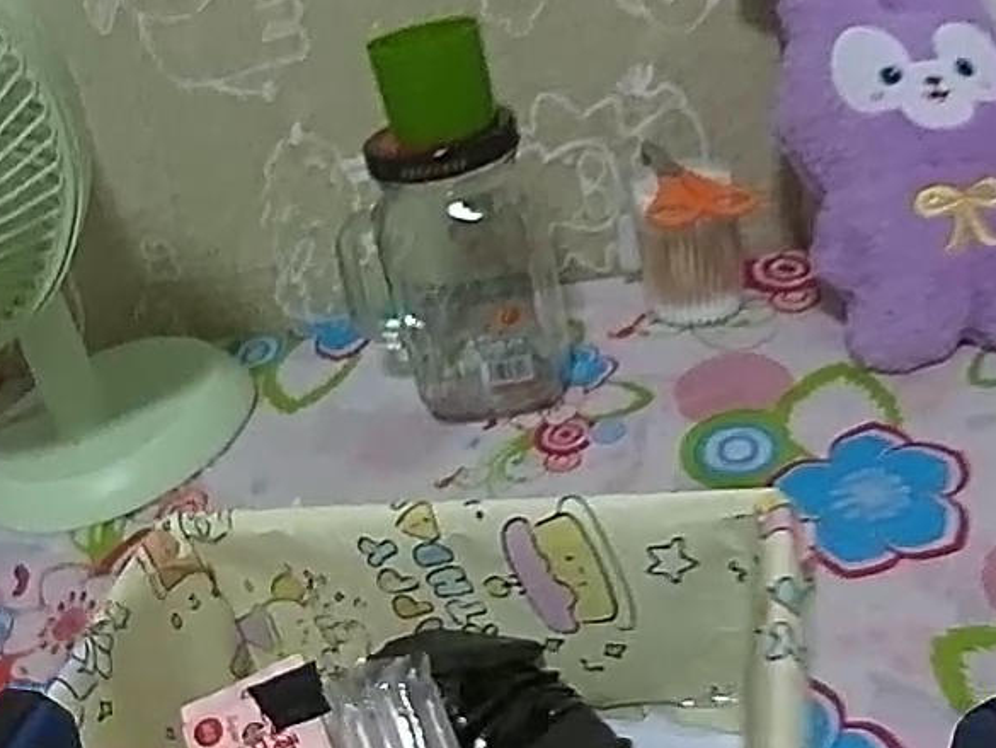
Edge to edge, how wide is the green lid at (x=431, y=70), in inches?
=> 2 in.
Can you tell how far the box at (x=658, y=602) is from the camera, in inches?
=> 12 in.
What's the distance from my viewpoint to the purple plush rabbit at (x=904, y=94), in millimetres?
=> 462 mm.
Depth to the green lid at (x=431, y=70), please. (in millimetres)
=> 439 mm.
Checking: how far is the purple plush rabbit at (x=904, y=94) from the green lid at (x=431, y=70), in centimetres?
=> 22 cm.
